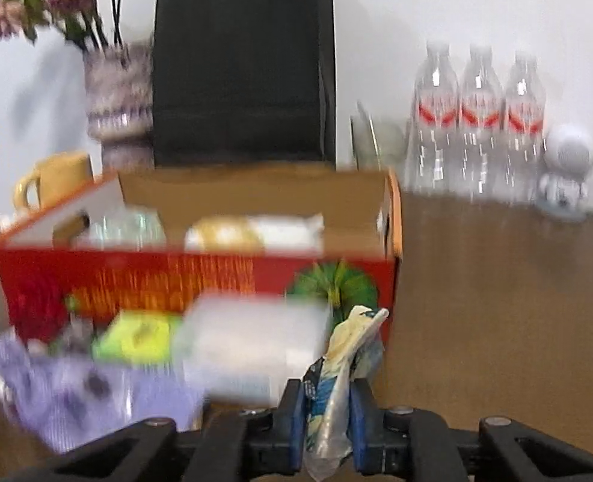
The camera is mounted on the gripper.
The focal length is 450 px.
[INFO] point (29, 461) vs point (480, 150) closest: Point (29, 461).
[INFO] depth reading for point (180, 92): 604 mm.
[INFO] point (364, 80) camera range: 643 mm.
